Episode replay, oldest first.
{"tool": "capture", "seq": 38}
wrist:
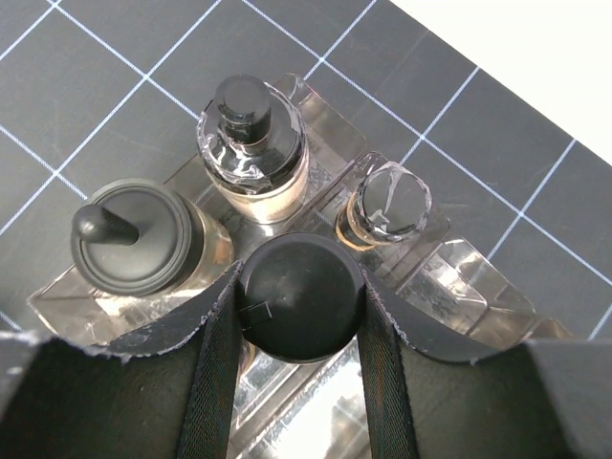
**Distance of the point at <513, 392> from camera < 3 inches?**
yep

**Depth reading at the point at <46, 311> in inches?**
Roughly 9.0 inches from the viewpoint.

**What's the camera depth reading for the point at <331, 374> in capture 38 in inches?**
Estimated at 11.4 inches.

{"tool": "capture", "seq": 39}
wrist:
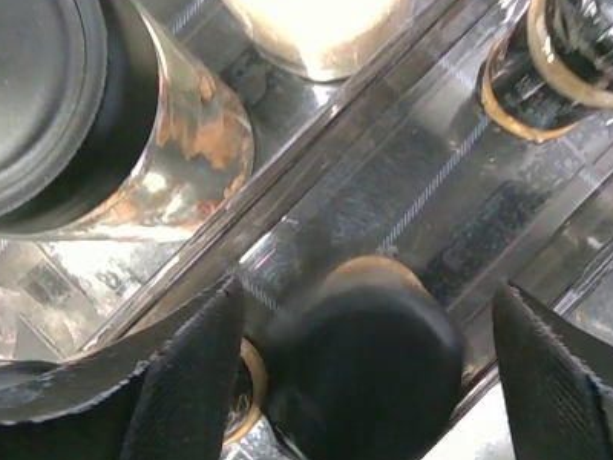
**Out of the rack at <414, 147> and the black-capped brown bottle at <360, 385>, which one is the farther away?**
The rack, by depth.

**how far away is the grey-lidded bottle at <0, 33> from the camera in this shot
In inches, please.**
4.4 inches, roughly.

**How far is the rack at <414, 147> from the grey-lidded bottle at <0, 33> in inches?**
My estimate is 5.5 inches.

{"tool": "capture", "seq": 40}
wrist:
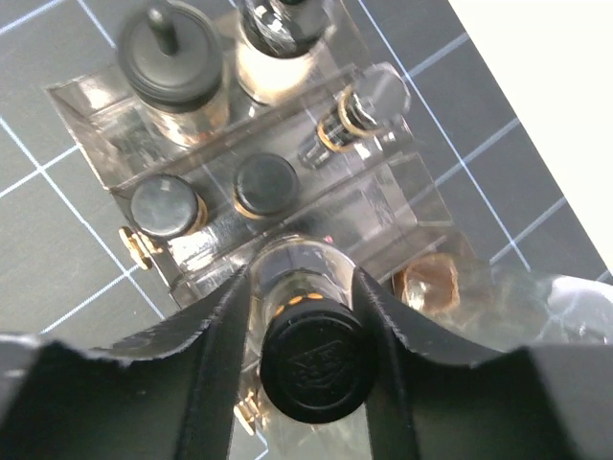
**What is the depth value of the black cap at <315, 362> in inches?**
3.8 inches from the camera.

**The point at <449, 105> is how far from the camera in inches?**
The depth is 15.0 inches.

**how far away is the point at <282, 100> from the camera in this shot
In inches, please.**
It's 12.7 inches away.

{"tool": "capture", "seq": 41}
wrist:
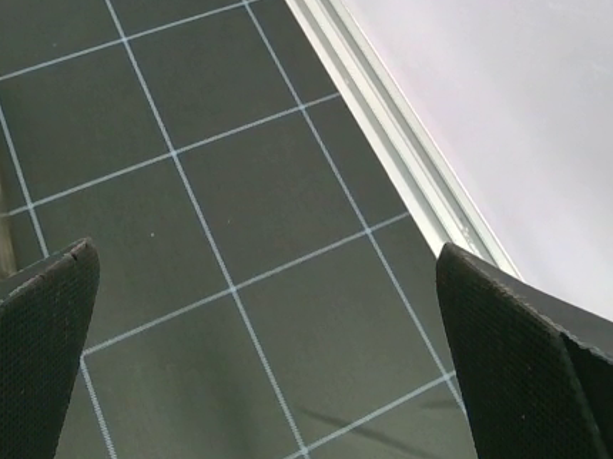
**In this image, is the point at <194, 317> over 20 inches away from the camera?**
nope

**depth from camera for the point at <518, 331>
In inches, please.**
Maybe 4.1 inches.

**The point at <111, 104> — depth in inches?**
Close to 15.8 inches.

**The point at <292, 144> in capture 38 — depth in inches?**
Its depth is about 7.6 inches.

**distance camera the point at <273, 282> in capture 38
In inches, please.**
4.6 inches.

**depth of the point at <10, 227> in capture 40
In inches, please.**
Roughly 11.8 inches.

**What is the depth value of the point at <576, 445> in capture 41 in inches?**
3.4 inches or so.

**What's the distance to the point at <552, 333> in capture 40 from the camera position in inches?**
8.0 inches.

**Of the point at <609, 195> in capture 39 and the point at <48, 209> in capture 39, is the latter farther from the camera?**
nope

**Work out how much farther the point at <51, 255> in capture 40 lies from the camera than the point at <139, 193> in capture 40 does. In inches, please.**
Close to 3.4 inches.

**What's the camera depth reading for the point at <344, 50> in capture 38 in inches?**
It's about 12.7 inches away.

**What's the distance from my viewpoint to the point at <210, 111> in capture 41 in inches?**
The depth is 16.2 inches.

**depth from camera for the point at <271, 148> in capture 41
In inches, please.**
Around 16.1 inches.

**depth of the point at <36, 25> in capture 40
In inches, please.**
11.9 inches or so.

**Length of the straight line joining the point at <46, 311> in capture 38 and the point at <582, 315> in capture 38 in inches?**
15.5 inches or so.

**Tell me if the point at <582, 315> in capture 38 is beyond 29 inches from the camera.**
nope

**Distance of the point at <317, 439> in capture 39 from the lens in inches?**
Looks like 4.3 inches.

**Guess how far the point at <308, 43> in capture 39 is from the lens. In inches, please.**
Estimated at 6.8 inches.

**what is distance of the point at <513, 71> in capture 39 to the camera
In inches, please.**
Depth: 6.4 inches.

